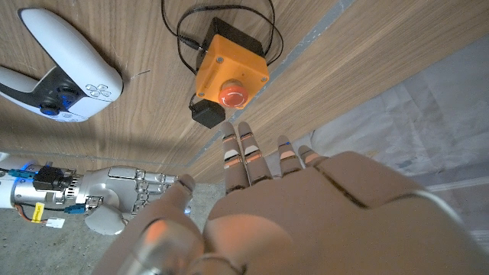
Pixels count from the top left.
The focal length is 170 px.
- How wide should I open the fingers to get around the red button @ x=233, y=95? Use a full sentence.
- The red button @ x=233, y=95 measures 1.5 inches across.
